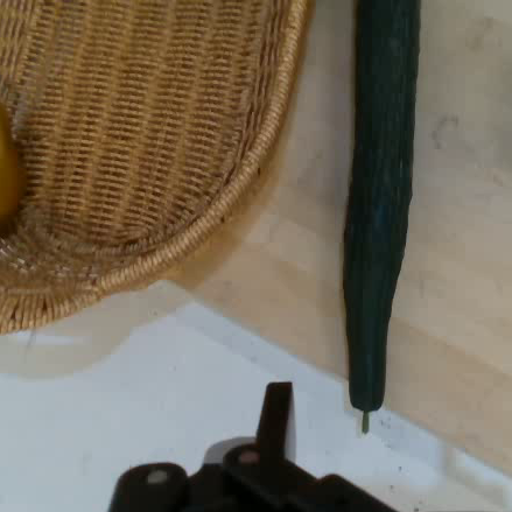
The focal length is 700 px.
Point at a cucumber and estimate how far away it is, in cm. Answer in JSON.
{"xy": [387, 41], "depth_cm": 40.4}
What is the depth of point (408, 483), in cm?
38.4
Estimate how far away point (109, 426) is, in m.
0.430
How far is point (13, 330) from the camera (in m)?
0.334
